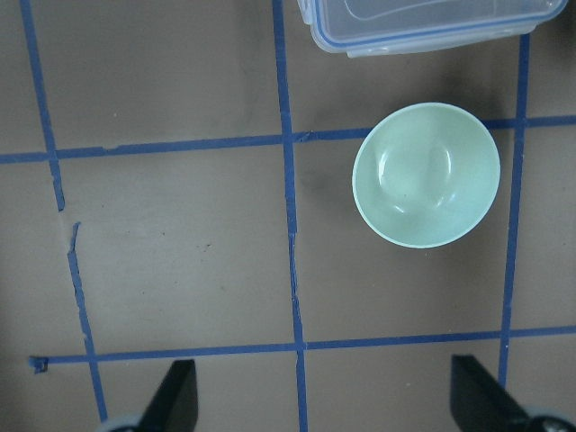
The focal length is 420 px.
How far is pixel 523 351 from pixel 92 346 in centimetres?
50.9

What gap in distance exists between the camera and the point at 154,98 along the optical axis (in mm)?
424

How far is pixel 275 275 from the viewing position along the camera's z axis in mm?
471

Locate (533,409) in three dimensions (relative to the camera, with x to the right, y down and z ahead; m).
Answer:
(0.300, 0.239, 0.512)

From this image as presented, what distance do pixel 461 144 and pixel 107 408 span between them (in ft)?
1.673

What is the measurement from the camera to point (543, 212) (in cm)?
45.2

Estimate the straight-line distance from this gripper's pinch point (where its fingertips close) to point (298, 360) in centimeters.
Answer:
35.5

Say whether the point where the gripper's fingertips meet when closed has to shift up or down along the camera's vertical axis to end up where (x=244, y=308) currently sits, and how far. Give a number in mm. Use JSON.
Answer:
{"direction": "down", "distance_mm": 48}

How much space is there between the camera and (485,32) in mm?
338

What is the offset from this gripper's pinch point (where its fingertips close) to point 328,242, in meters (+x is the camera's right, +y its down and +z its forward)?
(0.030, -0.028, 0.301)

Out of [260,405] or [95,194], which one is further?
[260,405]

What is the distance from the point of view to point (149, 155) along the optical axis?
0.438 meters

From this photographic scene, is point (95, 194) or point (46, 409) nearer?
point (95, 194)

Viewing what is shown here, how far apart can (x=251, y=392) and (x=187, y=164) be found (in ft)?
0.932

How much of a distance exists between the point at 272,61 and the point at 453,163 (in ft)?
0.688

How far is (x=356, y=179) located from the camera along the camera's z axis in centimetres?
39.4

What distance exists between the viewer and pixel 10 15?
40.5 centimetres

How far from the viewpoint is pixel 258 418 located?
0.517 meters

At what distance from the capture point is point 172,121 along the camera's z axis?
42.9 centimetres

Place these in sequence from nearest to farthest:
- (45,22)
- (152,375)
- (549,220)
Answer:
(45,22)
(549,220)
(152,375)

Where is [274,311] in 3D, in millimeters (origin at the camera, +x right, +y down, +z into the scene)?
(-17, 110, 482)

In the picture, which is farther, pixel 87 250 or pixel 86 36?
pixel 87 250

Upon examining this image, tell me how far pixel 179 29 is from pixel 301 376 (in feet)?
1.328

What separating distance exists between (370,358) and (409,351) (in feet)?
0.151

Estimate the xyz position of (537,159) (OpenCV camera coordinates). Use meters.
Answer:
(0.260, -0.059, 0.438)

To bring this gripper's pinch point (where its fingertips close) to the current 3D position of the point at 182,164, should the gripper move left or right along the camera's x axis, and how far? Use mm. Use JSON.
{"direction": "left", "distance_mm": 125}

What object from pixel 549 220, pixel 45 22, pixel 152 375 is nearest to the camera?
pixel 45 22
